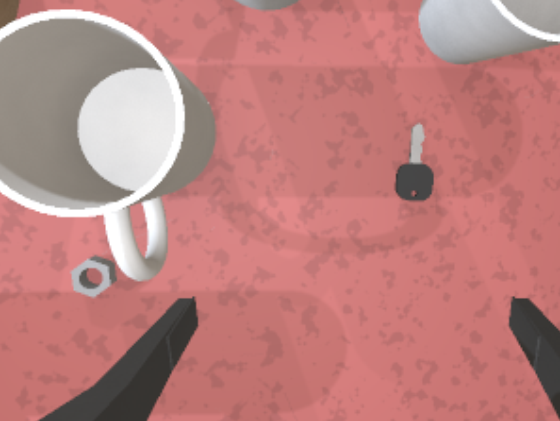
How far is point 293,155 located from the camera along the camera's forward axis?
0.882 feet

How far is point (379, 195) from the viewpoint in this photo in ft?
0.893

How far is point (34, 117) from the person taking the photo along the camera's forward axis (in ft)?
0.716

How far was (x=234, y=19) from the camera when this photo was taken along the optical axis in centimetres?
25.9

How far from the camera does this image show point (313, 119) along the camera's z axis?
266mm

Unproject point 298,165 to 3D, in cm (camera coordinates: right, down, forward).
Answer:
(1.3, -3.0, 27.0)

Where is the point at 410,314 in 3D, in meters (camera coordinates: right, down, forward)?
(0.088, 0.069, 0.282)

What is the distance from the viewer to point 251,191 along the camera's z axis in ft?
0.890

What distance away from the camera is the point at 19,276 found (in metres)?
0.276

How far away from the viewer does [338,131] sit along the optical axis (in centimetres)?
26.7

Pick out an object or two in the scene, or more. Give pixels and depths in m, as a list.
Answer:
- key (415, 170): 0.267 m
- nut (87, 286): 0.271 m
- mug (85, 125): 0.262 m
